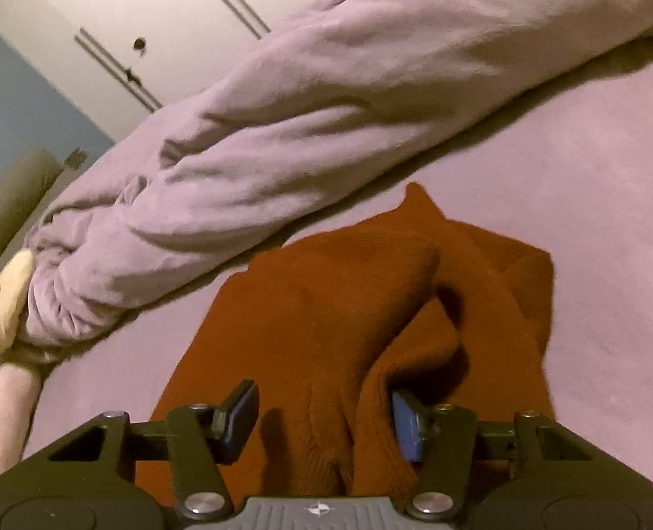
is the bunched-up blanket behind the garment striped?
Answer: No, the blanket is plain, with no stripes.
Which one is deeper in the image, the spot located at 6,311 or the spot at pixel 48,62? Return JSON.
Answer: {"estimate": "spot at pixel 48,62"}
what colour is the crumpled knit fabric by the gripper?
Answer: Rusty orange-brown
Which is the closer of the two, the spot at pixel 502,210 or the spot at pixel 276,48? Return JSON.
Answer: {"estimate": "spot at pixel 502,210"}
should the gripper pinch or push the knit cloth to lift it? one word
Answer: Pinch
